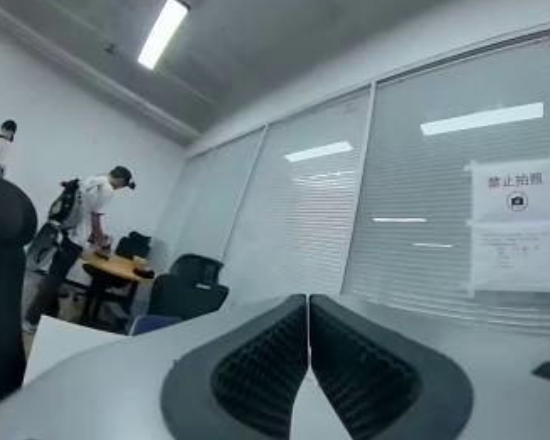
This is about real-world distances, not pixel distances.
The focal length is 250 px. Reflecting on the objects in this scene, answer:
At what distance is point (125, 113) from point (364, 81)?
3.530 m

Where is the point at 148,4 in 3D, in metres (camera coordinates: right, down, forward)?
(-1.703, -2.602, 2.363)

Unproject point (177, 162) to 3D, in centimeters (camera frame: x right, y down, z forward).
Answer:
(-156.5, -88.0, 389.3)

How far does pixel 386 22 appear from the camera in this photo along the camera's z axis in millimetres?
1350

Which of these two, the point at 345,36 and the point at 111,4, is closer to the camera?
the point at 345,36

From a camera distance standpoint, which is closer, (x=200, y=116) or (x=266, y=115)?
(x=266, y=115)

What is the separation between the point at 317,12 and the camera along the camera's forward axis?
6.254ft

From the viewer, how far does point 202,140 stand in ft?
11.224

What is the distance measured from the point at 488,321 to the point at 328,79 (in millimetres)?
1723

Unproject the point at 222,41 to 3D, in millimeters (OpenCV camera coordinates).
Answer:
(-715, -2186, 2668)

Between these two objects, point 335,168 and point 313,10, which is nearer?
point 335,168

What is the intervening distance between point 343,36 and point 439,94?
4.029ft

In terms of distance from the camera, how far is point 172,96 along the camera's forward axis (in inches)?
140.68

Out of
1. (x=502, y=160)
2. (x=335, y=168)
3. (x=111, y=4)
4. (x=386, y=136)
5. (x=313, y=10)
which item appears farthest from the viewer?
(x=111, y=4)

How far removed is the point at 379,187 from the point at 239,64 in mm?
2851

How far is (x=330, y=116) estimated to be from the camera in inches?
59.47

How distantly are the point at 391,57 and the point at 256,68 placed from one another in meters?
2.236

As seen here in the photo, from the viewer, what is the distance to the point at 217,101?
11.778 ft

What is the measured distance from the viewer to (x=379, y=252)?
3.276 ft

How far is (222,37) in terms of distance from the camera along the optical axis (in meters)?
2.613

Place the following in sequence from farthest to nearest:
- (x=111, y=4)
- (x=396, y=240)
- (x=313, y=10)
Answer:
(x=111, y=4)
(x=313, y=10)
(x=396, y=240)

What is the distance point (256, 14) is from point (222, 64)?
1048mm

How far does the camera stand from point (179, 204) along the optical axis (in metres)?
3.255
